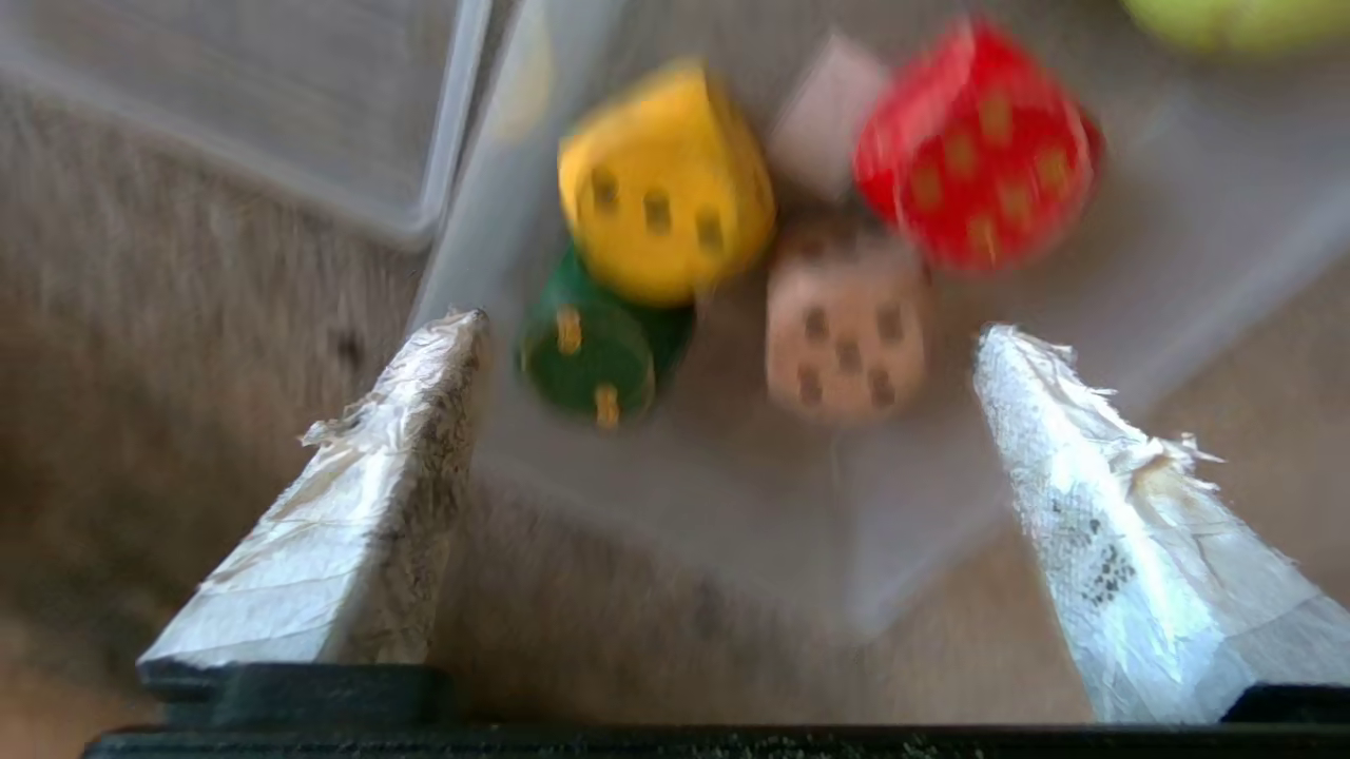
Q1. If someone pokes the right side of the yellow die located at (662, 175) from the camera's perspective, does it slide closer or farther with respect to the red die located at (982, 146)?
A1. farther

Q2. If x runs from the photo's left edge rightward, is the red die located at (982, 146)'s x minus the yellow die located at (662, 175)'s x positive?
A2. yes

